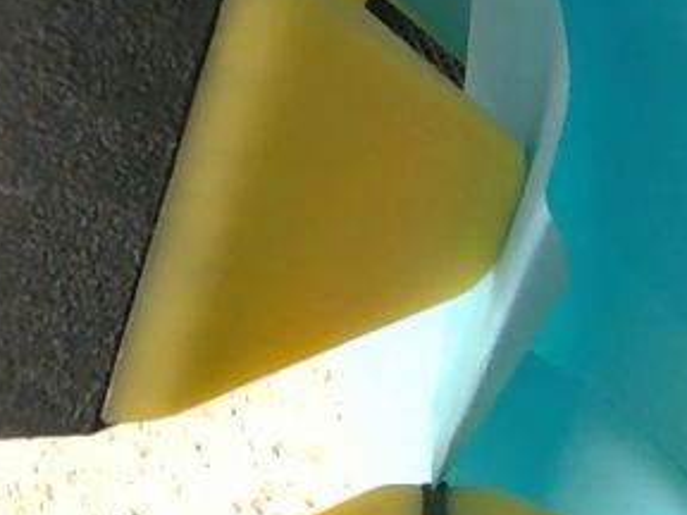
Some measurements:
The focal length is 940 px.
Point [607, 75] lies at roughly 11.1 centimetres from the camera.
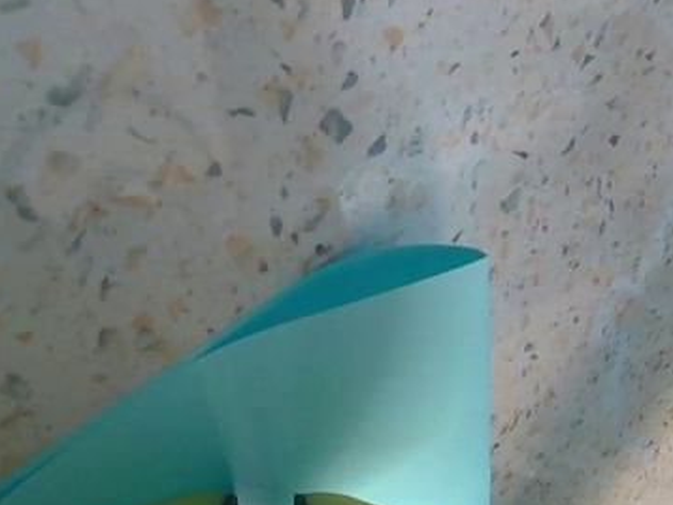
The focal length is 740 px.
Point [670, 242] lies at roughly 16.0 centimetres from the camera.
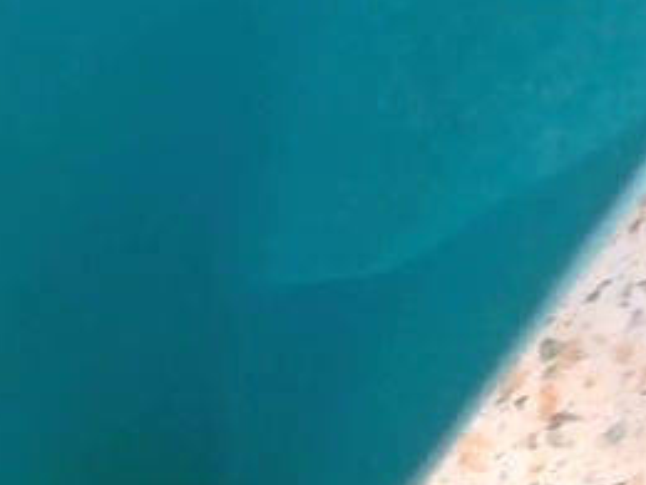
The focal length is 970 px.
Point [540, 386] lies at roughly 11.4 centimetres from the camera.
